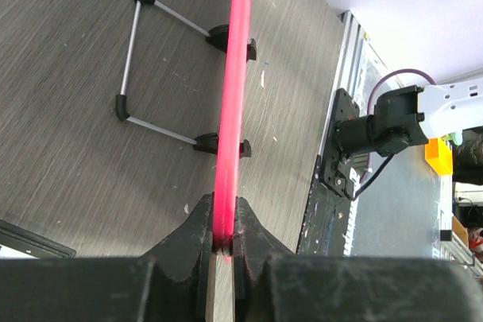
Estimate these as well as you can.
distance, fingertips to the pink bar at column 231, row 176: 4.9 centimeters
